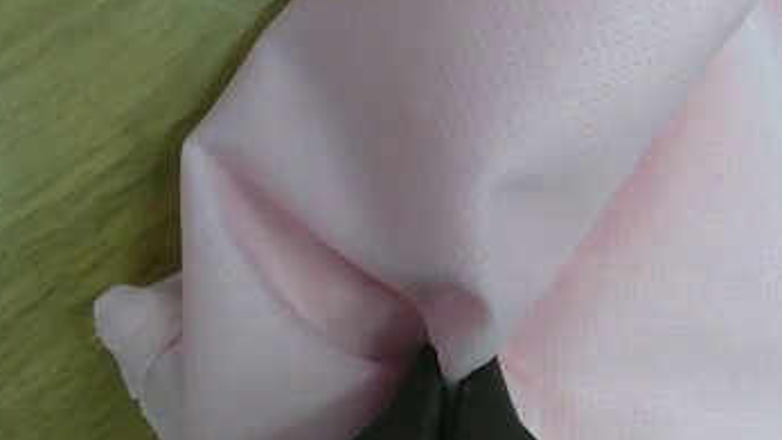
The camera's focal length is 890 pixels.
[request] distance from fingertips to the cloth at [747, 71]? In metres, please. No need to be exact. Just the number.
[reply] 0.07
